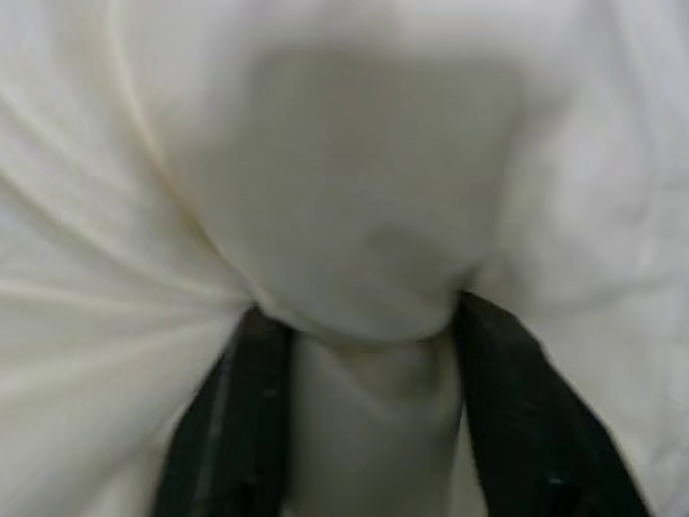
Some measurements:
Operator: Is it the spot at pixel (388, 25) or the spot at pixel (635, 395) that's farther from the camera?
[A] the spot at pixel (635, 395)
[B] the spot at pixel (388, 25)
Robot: [A]
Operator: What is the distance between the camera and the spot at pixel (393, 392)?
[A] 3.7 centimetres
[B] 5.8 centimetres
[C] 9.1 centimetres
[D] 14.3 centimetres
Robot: [C]
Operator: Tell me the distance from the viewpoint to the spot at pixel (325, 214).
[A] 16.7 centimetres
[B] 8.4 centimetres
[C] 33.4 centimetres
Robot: [B]
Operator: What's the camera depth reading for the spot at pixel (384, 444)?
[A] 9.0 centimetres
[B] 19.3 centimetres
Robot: [A]
